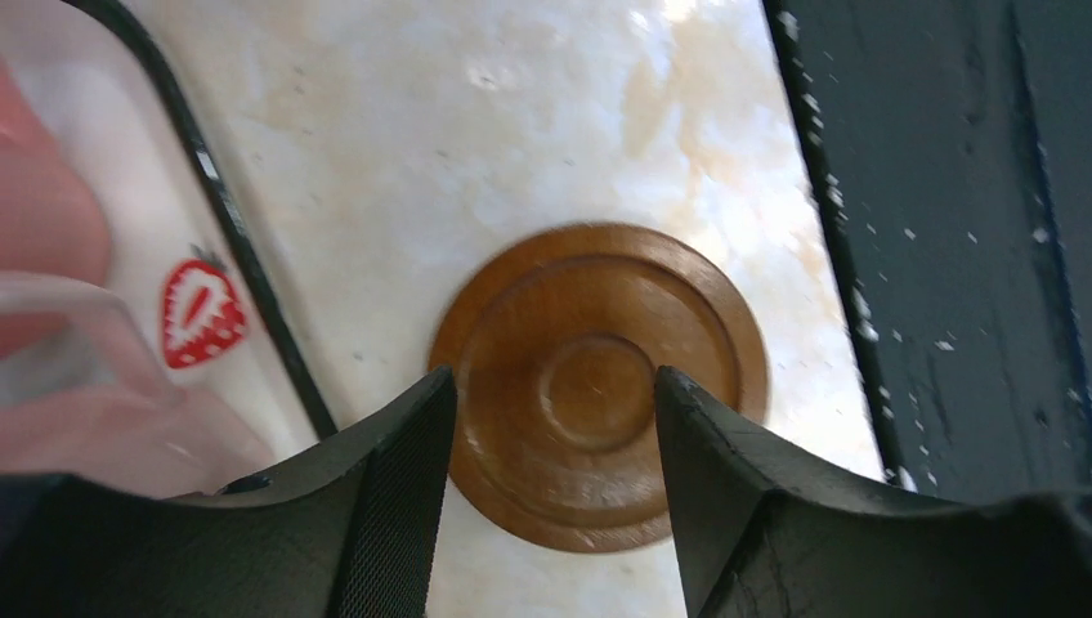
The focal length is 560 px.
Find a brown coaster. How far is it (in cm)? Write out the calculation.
Position in the image: (600, 303)
Edge pixels: (483, 513), (694, 252)
Apparent span = √((694 - 483)² + (513 - 252)²) = 336 px
Actual span ≈ 11.2 cm
Distance = focal length · actual span / apparent span = 560 · 11.2 / 336 = 18.7 cm
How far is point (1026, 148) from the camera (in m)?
0.17
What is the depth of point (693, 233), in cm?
17.8
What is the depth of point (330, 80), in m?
0.17
